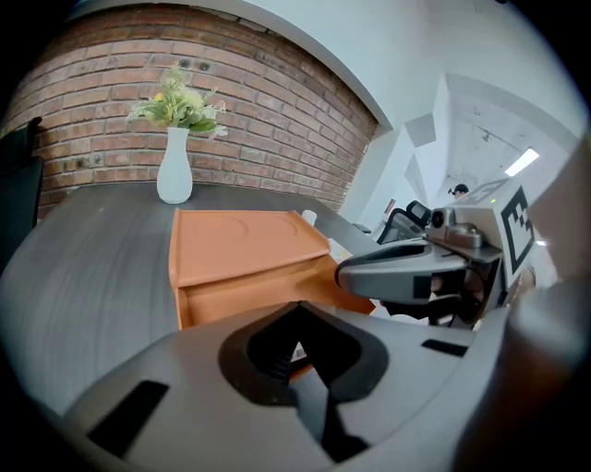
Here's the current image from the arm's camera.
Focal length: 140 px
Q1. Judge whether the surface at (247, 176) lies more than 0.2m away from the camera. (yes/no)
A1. yes

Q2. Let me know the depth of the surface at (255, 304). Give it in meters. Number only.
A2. 0.181

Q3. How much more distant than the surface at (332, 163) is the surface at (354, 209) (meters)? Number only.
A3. 0.214

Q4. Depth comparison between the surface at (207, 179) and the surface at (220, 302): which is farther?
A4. surface at (207, 179)

